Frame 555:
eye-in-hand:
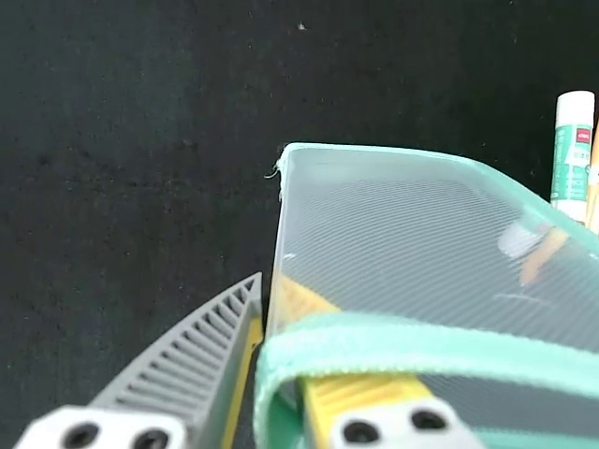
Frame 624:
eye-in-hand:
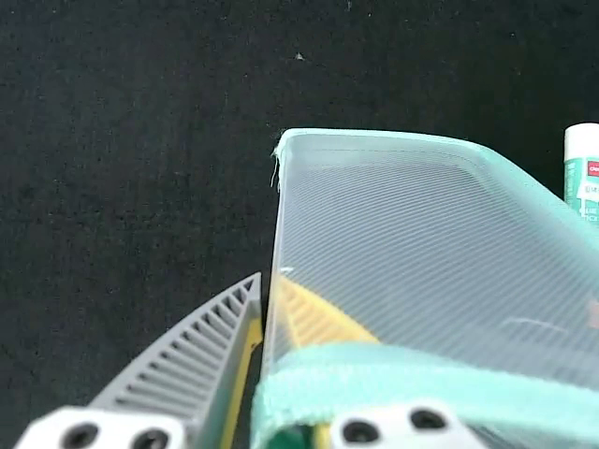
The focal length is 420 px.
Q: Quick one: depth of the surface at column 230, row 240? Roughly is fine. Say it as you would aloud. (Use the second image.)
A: two hundred thirty millimetres
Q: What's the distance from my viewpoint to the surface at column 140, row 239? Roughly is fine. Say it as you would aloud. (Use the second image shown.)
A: two hundred thirty millimetres
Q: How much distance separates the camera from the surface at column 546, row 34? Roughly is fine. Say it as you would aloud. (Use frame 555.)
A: two hundred sixty-four millimetres
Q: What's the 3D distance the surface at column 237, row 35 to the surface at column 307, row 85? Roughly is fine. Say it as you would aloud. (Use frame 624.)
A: forty-seven millimetres
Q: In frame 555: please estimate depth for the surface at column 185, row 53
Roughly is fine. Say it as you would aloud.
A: two hundred sixty-four millimetres
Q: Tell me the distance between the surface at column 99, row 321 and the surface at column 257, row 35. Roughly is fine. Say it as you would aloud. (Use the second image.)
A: one hundred seventy-seven millimetres
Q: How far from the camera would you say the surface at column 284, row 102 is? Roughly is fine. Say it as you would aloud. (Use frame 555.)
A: two hundred sixty-three millimetres
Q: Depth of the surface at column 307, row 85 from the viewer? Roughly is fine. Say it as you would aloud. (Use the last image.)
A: two hundred thirty-two millimetres
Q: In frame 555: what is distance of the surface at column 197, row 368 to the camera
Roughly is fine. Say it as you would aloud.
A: eighty-eight millimetres
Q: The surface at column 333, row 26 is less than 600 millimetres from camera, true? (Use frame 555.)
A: yep
